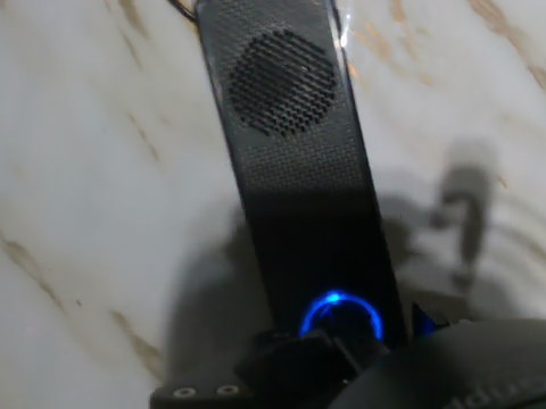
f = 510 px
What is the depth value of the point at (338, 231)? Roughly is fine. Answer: about 23 cm
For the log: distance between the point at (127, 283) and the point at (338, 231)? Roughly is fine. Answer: about 13 cm
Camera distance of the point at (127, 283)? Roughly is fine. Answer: about 29 cm
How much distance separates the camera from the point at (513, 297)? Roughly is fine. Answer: about 28 cm
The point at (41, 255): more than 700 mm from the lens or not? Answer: no
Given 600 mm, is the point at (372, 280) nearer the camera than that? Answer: yes
